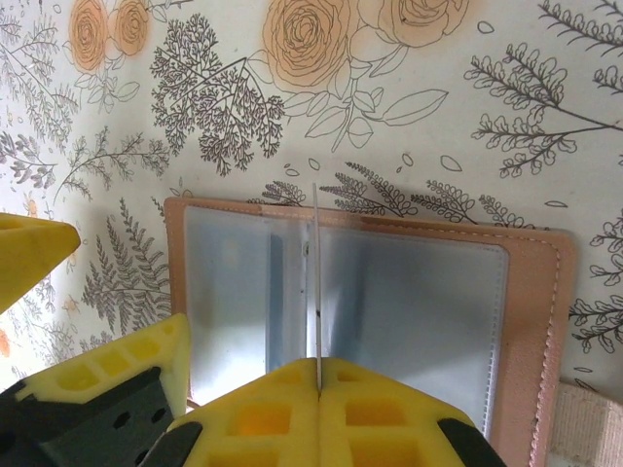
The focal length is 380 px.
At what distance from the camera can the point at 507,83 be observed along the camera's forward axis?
0.101m

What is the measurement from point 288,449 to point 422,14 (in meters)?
0.116

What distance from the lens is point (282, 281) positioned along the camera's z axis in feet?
0.488

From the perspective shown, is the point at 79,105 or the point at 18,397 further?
the point at 79,105

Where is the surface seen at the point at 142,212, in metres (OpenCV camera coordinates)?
(-0.090, -0.011, 0.199)

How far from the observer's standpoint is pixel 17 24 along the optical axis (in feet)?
0.818

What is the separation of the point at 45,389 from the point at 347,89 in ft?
0.435

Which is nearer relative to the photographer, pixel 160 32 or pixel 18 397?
pixel 18 397

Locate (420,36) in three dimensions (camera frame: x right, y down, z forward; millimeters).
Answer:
(31, -58, 111)

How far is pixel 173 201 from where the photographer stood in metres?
0.182

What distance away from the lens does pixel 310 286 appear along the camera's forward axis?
142 millimetres

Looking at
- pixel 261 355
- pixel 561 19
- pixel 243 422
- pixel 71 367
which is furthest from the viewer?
pixel 261 355

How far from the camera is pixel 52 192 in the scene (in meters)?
0.254

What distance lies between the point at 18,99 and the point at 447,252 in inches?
12.08

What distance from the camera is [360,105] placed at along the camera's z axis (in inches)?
4.90

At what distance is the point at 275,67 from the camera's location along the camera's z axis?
141 mm

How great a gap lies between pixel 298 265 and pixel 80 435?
85 mm
